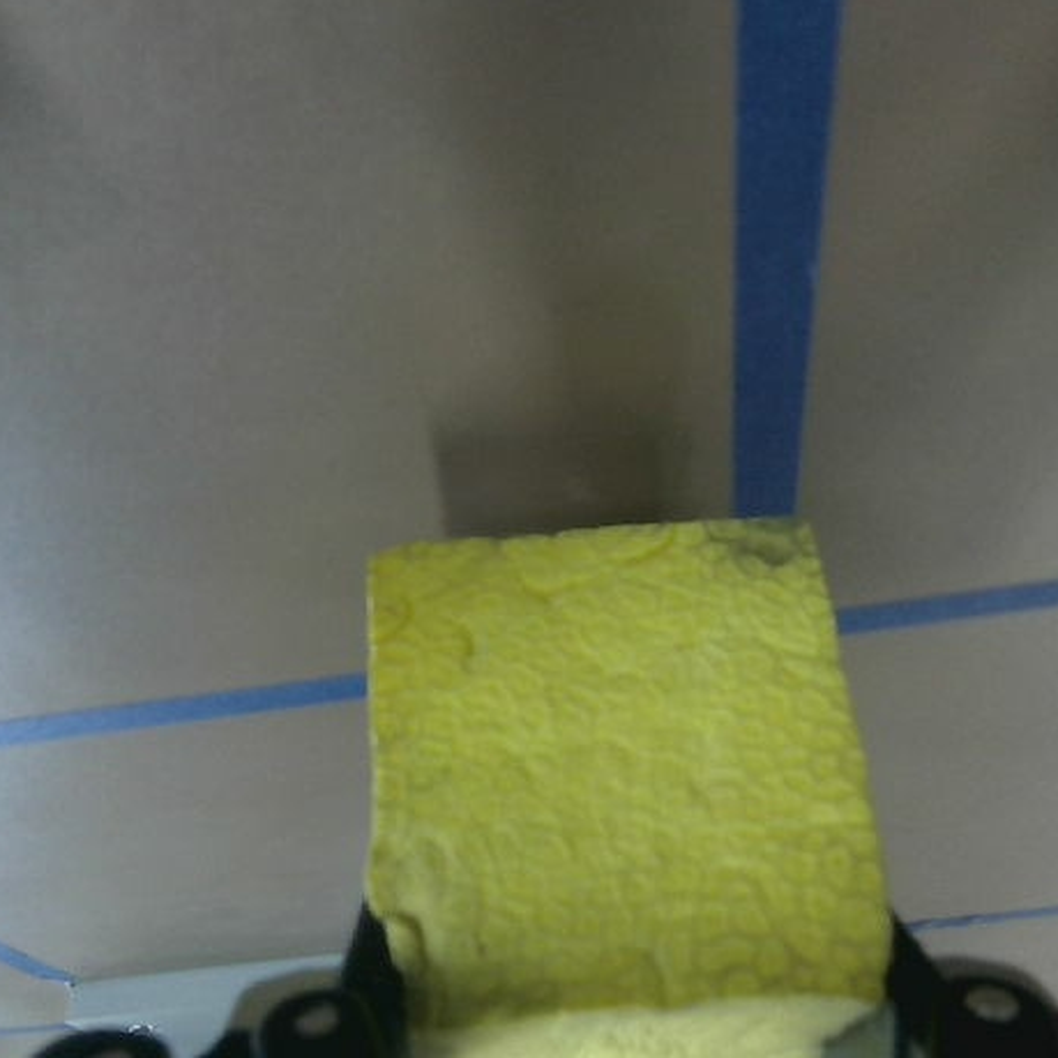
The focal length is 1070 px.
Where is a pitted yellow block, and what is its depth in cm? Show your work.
Pixel: (618, 775)
Edge pixels: (372, 789), (867, 789)
Apparent size = 867 - 372 = 495 px
Real size ≈ 5.9 cm
Depth = focal length × real size / apparent size = 1070 × 5.9 / 495 = 12.8 cm
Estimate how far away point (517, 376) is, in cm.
15.3
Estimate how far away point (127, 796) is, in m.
0.264
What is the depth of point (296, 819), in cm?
28.3
